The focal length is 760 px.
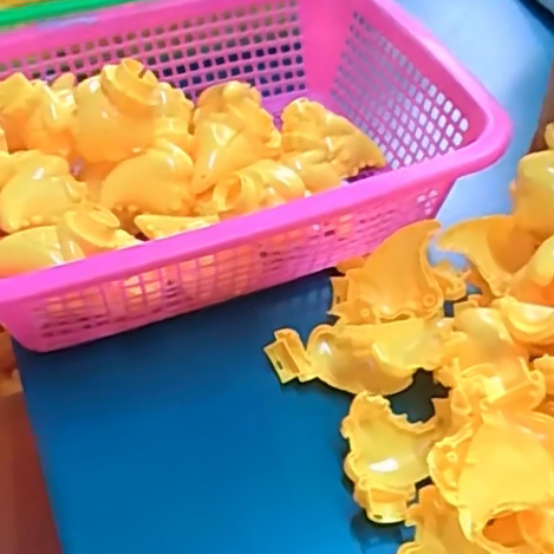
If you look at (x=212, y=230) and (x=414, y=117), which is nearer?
(x=212, y=230)

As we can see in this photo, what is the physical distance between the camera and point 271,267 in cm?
45.9

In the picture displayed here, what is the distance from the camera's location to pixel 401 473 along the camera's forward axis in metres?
0.385

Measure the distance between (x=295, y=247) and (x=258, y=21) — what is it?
233 millimetres

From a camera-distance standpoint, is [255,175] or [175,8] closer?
[255,175]

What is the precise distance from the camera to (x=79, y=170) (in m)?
0.480

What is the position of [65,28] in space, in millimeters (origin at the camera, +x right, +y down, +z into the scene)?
(-150, -175, 550)

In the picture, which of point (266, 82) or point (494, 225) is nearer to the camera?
point (494, 225)

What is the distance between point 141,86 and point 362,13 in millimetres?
205

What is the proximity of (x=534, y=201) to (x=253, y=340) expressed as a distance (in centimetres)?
17.7

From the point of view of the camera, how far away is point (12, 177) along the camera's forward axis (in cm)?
45.2

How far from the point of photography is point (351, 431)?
391 millimetres

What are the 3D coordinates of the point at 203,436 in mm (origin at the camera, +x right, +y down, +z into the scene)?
(-43, 94, 438)

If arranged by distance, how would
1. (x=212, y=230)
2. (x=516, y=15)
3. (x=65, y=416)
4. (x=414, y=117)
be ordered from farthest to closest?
(x=516, y=15) → (x=414, y=117) → (x=65, y=416) → (x=212, y=230)

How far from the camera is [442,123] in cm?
53.3

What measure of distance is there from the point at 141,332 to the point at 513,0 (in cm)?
58.9

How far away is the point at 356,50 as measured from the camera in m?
0.598

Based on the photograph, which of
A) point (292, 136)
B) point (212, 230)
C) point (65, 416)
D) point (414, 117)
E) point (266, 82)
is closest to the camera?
point (212, 230)

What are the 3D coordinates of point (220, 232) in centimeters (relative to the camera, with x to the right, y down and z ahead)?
(-3.0, -2.3, 39.7)

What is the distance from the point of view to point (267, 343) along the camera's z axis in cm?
43.8

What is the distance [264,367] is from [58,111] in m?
0.204

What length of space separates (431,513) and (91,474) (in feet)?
0.651

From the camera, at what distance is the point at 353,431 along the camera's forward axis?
15.46 inches
